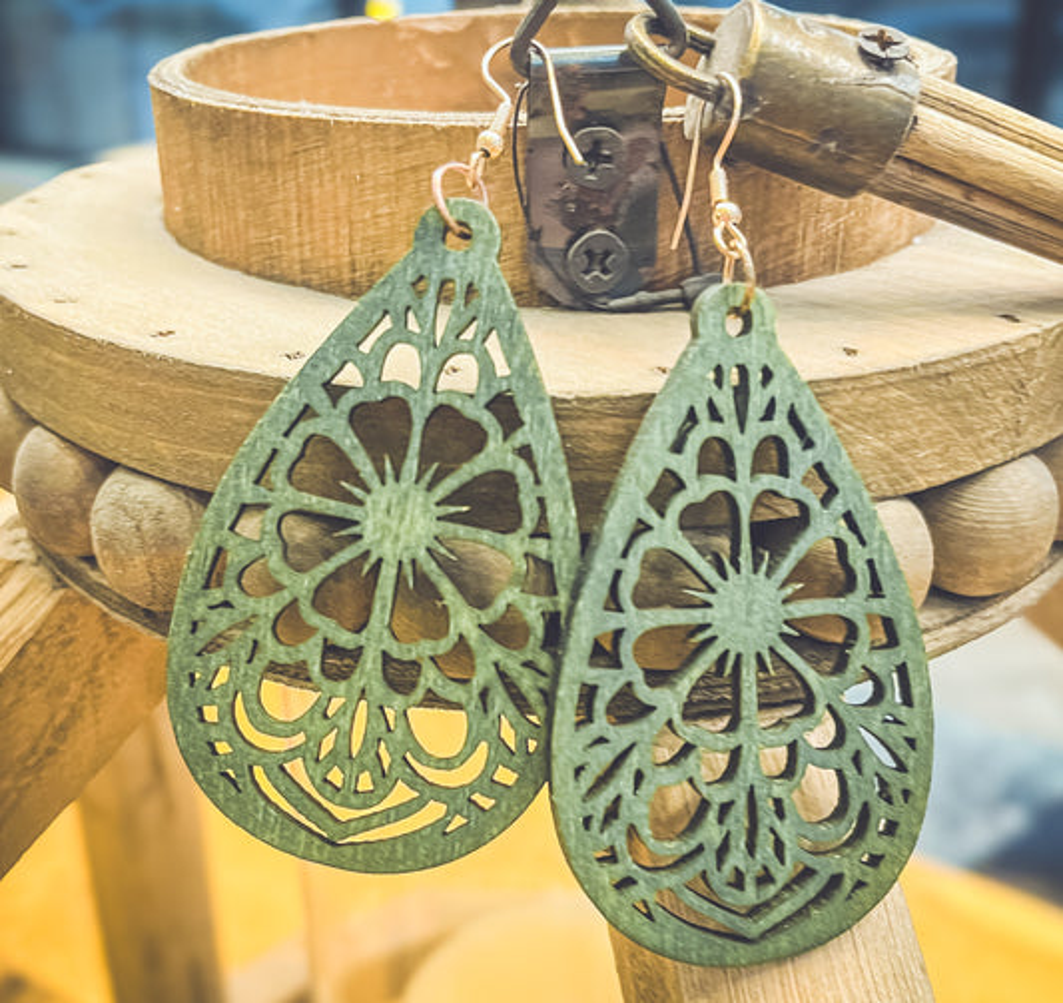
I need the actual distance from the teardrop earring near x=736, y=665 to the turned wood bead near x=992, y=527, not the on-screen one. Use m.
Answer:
Around 0.041 metres
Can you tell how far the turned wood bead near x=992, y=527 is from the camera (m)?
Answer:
Around 0.226 metres
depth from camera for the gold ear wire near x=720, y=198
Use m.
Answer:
Around 0.210 metres
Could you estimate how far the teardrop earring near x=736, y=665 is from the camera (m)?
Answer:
Around 0.205 metres
